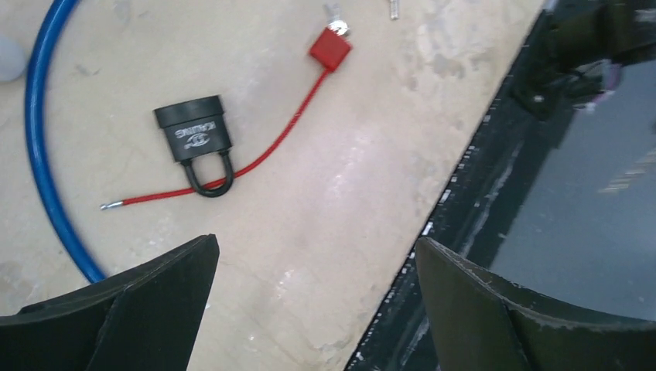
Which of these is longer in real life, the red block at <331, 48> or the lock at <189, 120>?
the lock
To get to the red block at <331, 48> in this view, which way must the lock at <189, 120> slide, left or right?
right
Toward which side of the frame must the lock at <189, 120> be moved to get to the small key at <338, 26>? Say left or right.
right
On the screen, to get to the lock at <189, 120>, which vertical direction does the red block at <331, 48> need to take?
down
